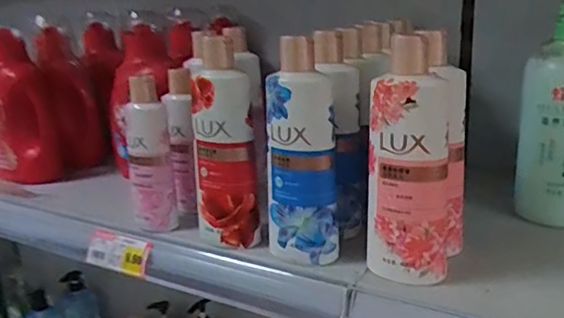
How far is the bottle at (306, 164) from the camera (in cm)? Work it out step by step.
Edge pixels: (299, 36), (303, 264)
True span ≈ 21.2 cm
Span in pixels = √((303 - 299)² + (264 - 36)²) = 228 px
Focal length ≈ 530 px
Depth = focal length · true span / span in pixels = 530 · 21.2 / 228 = 49.3 cm
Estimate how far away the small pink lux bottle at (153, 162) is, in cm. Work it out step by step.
Edge pixels: (140, 73), (158, 231)
True span ≈ 17.4 cm
Span in pixels = √((158 - 140)² + (231 - 73)²) = 159 px
Depth = focal length · true span / span in pixels = 530 · 17.4 / 159 = 58.0 cm
